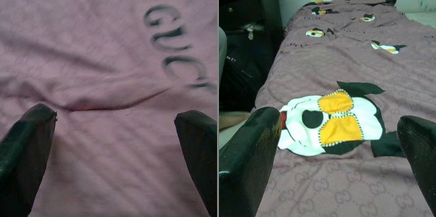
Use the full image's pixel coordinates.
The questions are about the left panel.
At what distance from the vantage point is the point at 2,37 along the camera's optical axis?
0.20 meters

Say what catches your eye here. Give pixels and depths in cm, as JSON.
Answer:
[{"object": "black lettering", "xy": [175, 33], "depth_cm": 23.4}]

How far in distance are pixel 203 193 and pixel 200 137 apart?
2.3 centimetres

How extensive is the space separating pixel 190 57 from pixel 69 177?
0.584 feet

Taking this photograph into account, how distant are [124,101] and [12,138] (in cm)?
10.2

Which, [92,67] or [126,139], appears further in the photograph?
[92,67]

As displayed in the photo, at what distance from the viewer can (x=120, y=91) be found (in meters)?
0.16

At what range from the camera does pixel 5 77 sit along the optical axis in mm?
150

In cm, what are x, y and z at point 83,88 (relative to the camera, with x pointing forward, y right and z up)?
(15.3, -2.1, 1.7)

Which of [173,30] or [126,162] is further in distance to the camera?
[173,30]

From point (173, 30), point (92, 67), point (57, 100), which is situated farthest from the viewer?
point (173, 30)

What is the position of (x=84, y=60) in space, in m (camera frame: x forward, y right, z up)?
(0.190, -0.025, 0.050)

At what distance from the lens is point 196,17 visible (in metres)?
0.25

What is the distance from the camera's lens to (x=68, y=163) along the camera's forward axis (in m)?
0.12

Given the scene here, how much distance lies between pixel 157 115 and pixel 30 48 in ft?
0.48

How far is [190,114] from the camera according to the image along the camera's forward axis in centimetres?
9.1

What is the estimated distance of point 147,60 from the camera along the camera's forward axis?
0.678ft

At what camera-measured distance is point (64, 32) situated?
22.3cm
